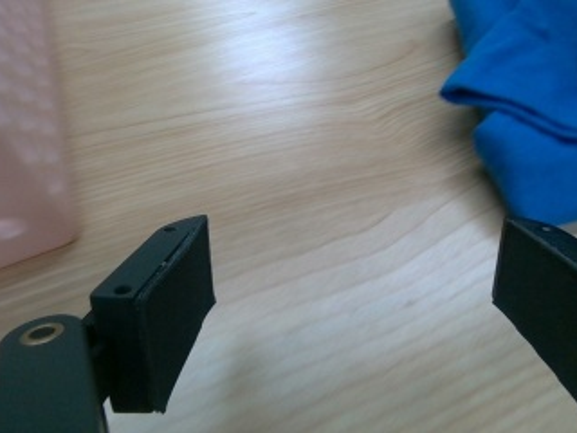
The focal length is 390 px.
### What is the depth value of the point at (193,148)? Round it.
About 0.17 metres

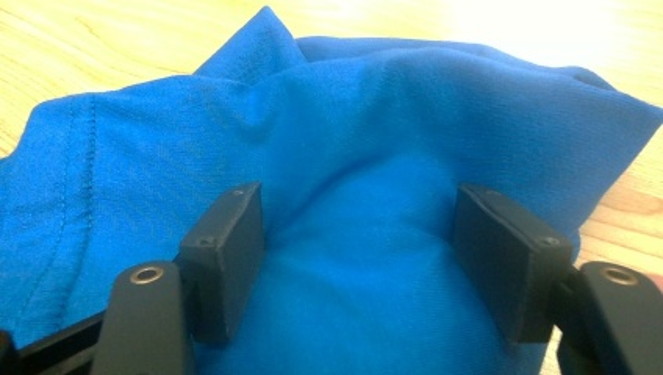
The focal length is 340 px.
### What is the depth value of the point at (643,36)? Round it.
About 0.16 metres

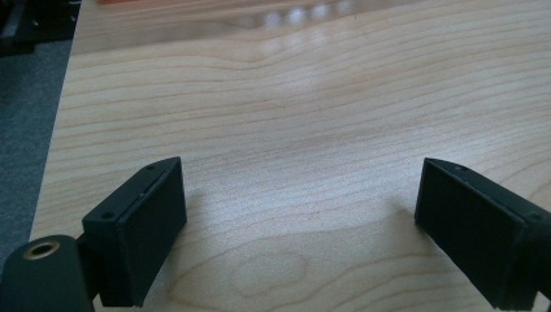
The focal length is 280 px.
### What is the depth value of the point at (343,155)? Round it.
About 0.12 metres

